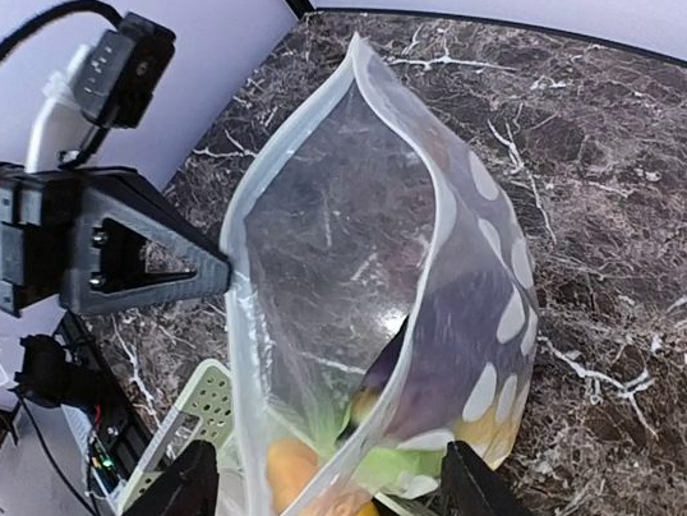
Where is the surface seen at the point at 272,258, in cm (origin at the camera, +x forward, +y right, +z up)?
(20.6, -3.4, 0.0)

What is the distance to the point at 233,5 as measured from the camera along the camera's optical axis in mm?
698

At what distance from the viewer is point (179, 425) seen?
1.252 ft

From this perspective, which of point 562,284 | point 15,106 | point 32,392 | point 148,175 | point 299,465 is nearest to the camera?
point 299,465

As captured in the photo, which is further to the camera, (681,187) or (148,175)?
(148,175)

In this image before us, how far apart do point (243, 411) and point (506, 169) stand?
1.206ft

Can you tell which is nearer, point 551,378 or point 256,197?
point 256,197

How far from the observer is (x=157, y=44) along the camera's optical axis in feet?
0.569

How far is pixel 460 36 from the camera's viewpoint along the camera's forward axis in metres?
0.539

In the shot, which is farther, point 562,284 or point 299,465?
point 562,284

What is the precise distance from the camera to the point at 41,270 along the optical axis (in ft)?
0.546

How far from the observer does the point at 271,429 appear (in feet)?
0.562

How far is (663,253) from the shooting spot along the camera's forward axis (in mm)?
321

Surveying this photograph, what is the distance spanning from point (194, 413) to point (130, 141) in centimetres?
49.6

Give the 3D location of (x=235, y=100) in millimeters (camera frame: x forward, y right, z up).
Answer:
(715, -188, 275)

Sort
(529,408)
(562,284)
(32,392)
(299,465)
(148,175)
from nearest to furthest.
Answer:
(299,465) → (529,408) → (562,284) → (32,392) → (148,175)

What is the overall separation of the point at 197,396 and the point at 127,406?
218 millimetres

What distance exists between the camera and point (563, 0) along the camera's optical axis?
1.447 ft

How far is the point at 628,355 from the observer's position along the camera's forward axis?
1.000 feet

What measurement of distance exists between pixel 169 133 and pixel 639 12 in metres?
0.745

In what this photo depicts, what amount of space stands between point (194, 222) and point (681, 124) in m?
0.638

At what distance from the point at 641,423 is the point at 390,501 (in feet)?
0.685

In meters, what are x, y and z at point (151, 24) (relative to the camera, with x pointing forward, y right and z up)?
(0.164, -0.086, 0.105)
